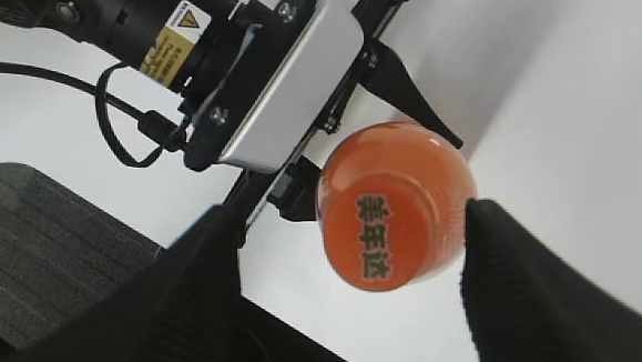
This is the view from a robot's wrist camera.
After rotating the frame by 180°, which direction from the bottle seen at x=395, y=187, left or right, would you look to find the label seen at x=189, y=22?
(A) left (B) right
B
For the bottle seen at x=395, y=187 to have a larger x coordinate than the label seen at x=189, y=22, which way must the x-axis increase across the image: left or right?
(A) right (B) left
A
